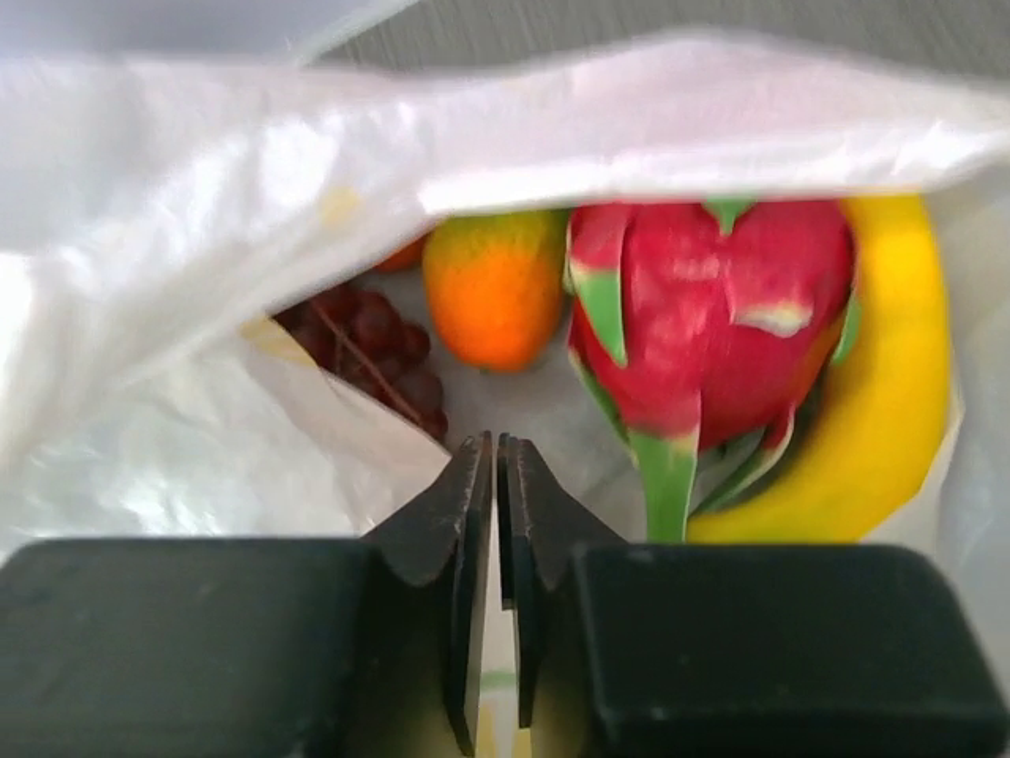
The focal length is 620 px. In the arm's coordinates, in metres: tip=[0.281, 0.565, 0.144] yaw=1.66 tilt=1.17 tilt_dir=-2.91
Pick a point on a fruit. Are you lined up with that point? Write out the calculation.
Fruit: pixel (710, 315)
Where the gripper would land if lowered vertically: (588, 494)
Gap right in the picture: about 0.053 m
Gap up in the picture: about 0.043 m
Picture right, in the arm's axes = (cos(yaw), sin(yaw)) = (cos(1.66), sin(1.66)) = (-0.089, 0.996)
Picture up, in the arm's axes = (-sin(yaw), cos(yaw)) = (-0.996, -0.089)
Move = gap right * picture right + gap up * picture up = 0.053 * (-0.089, 0.996) + 0.043 * (-0.996, -0.089) = (-0.048, 0.049) m
Target = tip + move = (0.281, 0.565) + (-0.048, 0.049) = (0.233, 0.614) m
Distance to move = sqrt((-0.048)^2 + 0.049^2) = 0.069 m
Lined up (within 0.02 m)? 0.069 >= 0.02, so no
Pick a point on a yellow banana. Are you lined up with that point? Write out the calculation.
Yellow banana: pixel (871, 442)
Where the gripper would land if lowered vertically: (588, 494)
Gap right in the picture: about 0.099 m
Gap up in the picture: about 0.010 m
Picture right, in the arm's axes = (cos(yaw), sin(yaw)) = (cos(1.66), sin(1.66)) = (-0.089, 0.996)
Picture up, in the arm's axes = (-sin(yaw), cos(yaw)) = (-0.996, -0.089)
Move = gap right * picture right + gap up * picture up = 0.099 * (-0.089, 0.996) + 0.010 * (-0.996, -0.089) = (-0.019, 0.098) m
Target = tip + move = (0.281, 0.565) + (-0.019, 0.098) = (0.262, 0.663) m
Distance to move = sqrt((-0.019)^2 + 0.098^2) = 0.100 m
Lined up (within 0.02 m)? 0.100 >= 0.02, so no
